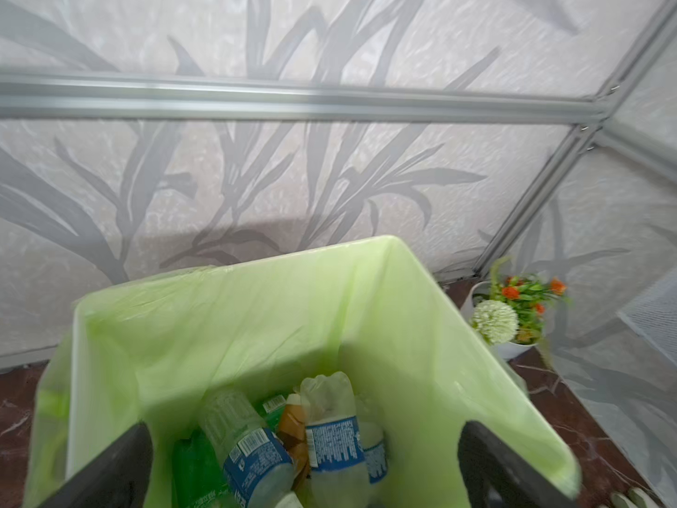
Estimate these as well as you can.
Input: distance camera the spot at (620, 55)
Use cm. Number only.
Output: 55.9
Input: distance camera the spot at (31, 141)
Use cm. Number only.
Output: 29.7
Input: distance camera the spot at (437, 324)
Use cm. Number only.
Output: 29.0
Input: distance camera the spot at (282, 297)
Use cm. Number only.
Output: 30.8
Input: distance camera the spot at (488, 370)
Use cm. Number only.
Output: 25.3
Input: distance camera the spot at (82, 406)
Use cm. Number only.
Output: 17.2
